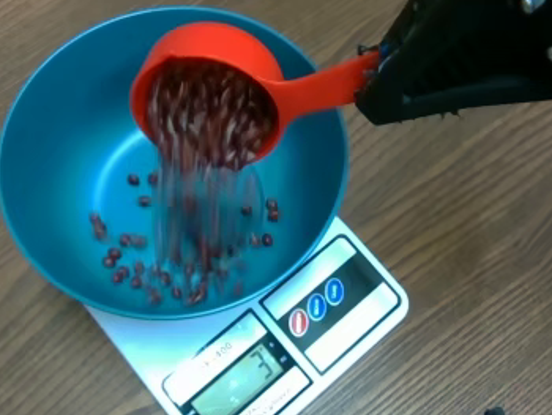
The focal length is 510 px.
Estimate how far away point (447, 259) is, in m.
0.329
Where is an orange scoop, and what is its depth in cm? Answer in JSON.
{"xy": [212, 41], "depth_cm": 19.1}
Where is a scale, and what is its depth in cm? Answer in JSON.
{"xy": [235, 366], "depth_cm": 29.3}
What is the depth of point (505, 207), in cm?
33.9
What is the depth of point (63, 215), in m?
0.289
